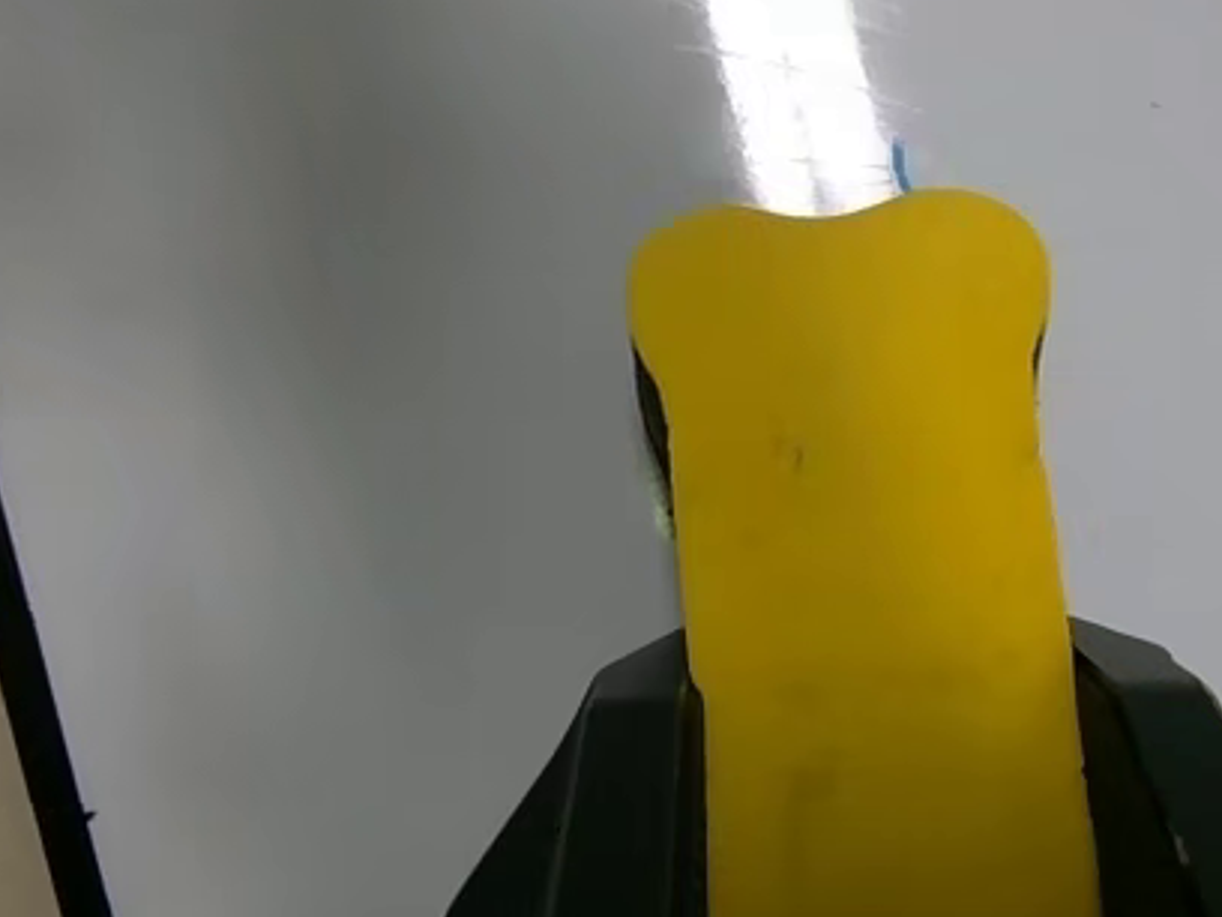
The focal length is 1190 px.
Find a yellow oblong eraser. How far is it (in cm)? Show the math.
Location: (900, 840)
Edge pixels: (691, 641), (1064, 611)
Span in the image = sqrt((1064 - 691)^2 + (641 - 611)^2) = 374 px
True span ≈ 2.6 cm
Depth = focal length * true span / span in the image = 1190 * 2.6 / 374 = 8.3 cm
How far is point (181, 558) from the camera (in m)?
0.117
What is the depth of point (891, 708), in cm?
8.1
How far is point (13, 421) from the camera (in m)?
0.116
